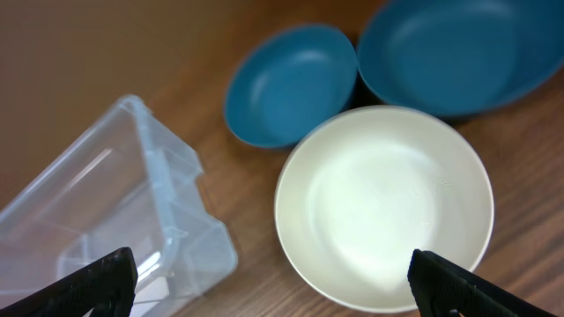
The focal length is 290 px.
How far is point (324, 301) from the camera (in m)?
0.299
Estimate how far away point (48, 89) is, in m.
0.543
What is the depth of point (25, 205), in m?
0.441
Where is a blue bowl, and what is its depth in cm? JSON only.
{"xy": [293, 84], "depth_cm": 44.3}
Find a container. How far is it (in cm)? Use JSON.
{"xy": [112, 198], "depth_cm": 50.5}
